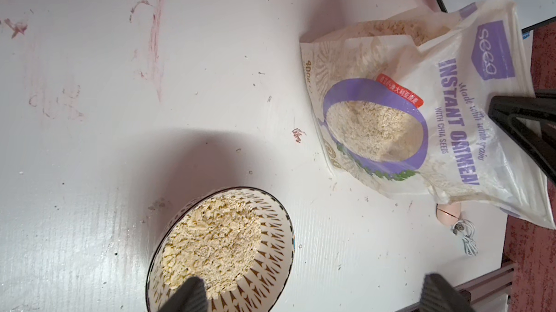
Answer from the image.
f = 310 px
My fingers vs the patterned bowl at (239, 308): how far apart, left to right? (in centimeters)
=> left by 6 cm
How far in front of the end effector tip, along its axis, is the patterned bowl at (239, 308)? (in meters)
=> 0.10 m
